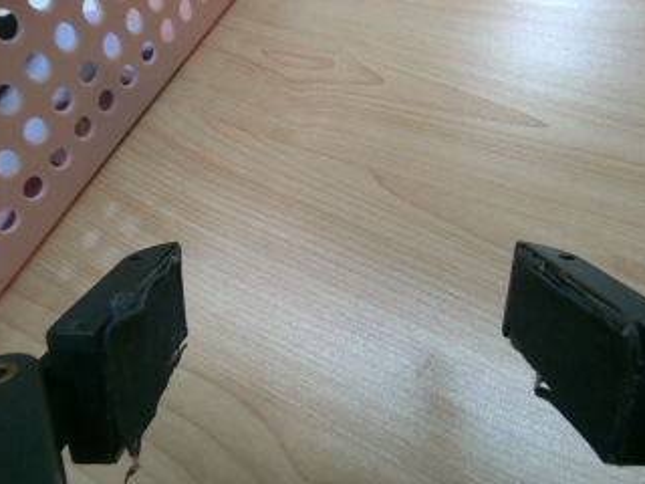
Seen from the camera, the surface at (484, 144) lies at a depth of 18 cm.
Seen from the camera, the surface at (230, 382) lies at a depth of 15 cm.
Seen from the camera, the surface at (254, 95) lies at a depth of 20 cm.
Seen from the camera, the surface at (512, 210) lies at a depth of 17 cm.
Seen from the camera, the surface at (379, 255) lies at a depth of 16 cm.
